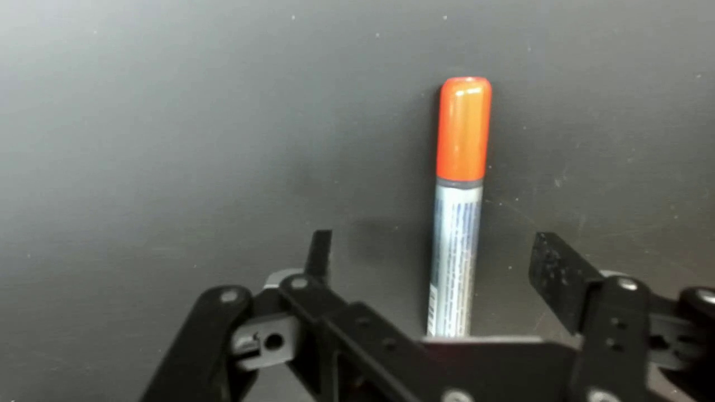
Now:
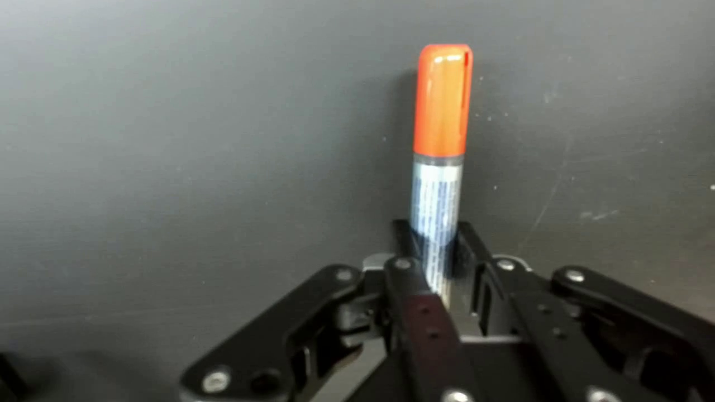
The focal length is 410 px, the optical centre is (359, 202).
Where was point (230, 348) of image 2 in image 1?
on the gripper
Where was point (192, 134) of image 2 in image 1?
[208, 233]
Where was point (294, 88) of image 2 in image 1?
[306, 186]
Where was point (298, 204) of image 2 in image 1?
hidden
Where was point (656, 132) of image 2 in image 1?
[670, 206]
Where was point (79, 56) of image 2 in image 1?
[95, 168]
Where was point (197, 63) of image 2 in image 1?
[210, 168]
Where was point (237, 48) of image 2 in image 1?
[248, 153]
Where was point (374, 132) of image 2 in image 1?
[387, 221]
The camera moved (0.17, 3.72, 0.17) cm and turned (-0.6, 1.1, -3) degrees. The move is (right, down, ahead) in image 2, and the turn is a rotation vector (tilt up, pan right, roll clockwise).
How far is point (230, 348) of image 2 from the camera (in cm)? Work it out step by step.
Match in image 1: it moves with the camera, so can't triangulate
Depth ~ 9.1 cm
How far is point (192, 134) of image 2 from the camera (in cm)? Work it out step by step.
Match in image 1: (208, 233)
Lens distortion: small
Without the rotation = (208, 233) rotated by (0.6, -1.1, 3) degrees = (198, 221)
Parallax in y = 221 - 134 = 87 px
Pixels from centre = 221 - 202 = 19 px
Depth = (focal length * move down - pixels from centre * move ahead) / parallax = (410 * 3.72 - 19 * 0.17) / 87 = (1525.2 - 3.23) / 87 = 1521.97 / 87 = 17.5 cm
